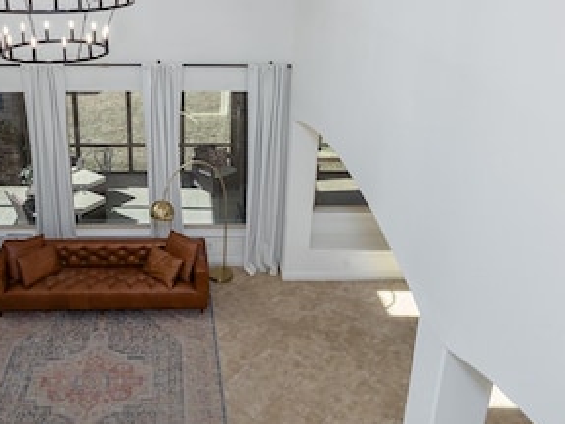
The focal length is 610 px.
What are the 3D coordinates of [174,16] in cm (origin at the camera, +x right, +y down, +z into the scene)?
(-134, -244, 728)

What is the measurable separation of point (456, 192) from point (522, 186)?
25.0 inches

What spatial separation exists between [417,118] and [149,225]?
5203 mm

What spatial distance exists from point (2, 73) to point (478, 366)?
632cm

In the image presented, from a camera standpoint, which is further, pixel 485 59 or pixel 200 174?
pixel 200 174

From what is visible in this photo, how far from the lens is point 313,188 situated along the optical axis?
8302 mm

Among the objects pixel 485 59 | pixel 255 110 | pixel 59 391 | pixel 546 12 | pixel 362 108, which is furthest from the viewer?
pixel 255 110

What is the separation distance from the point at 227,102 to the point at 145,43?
1.33m

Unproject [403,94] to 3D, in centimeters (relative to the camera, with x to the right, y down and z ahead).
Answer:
(81, -82, 432)

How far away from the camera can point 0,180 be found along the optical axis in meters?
8.06

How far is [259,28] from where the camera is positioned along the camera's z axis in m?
7.53

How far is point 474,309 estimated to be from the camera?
3665mm

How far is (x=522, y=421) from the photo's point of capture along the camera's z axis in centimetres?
673

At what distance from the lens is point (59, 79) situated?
288 inches

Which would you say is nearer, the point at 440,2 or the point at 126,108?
the point at 440,2

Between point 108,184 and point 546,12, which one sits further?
point 108,184

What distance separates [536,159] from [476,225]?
661 millimetres

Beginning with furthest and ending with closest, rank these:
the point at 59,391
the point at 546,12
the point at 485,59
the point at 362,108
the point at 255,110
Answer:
1. the point at 255,110
2. the point at 59,391
3. the point at 362,108
4. the point at 485,59
5. the point at 546,12

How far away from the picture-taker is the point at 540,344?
3081 millimetres

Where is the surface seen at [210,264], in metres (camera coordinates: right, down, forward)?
(-1.06, 0.73, 8.81)

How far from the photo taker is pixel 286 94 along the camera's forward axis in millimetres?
7787

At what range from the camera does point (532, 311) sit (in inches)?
122

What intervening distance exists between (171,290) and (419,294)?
3.88 meters
